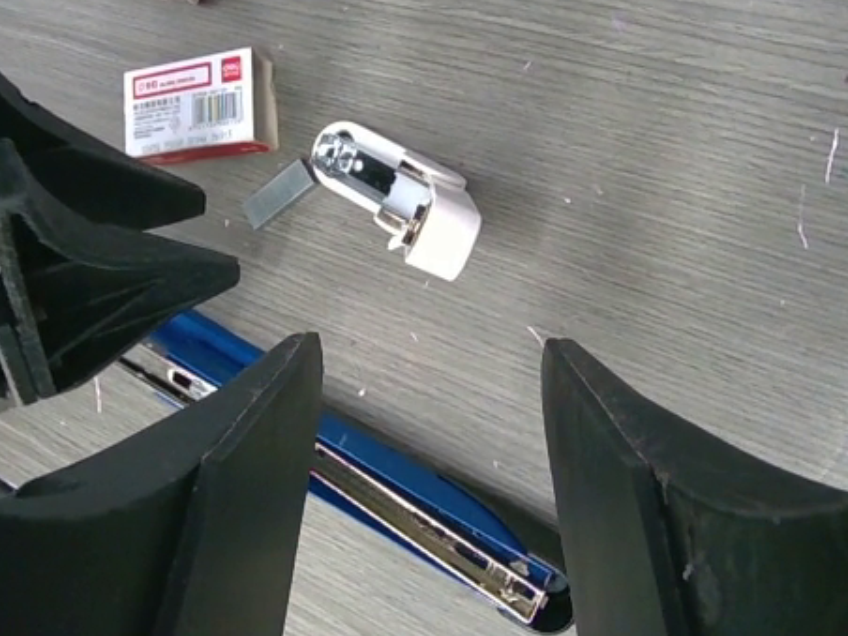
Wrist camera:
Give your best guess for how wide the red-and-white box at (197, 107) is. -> Around 4.0 centimetres across.
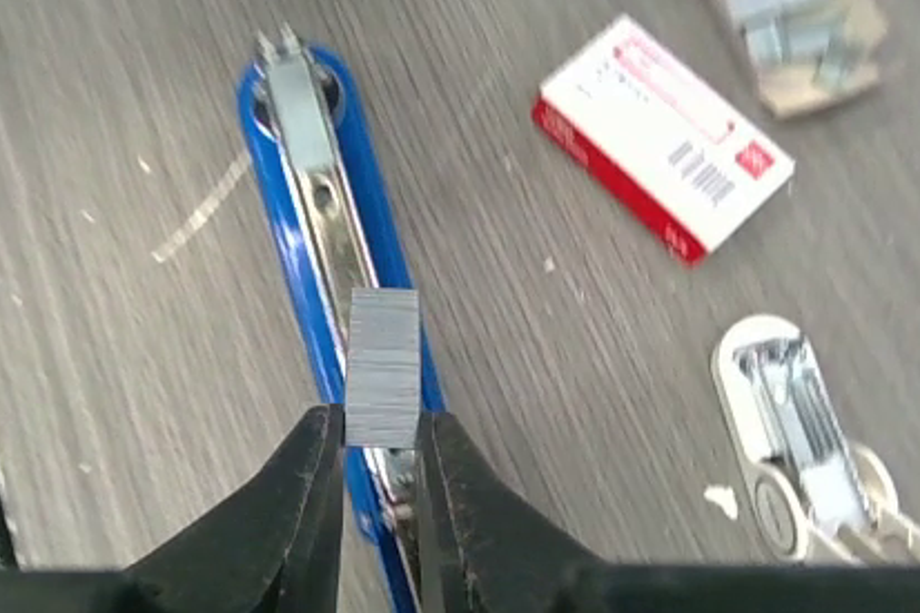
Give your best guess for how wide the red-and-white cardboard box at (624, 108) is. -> Around 4.2 centimetres across.
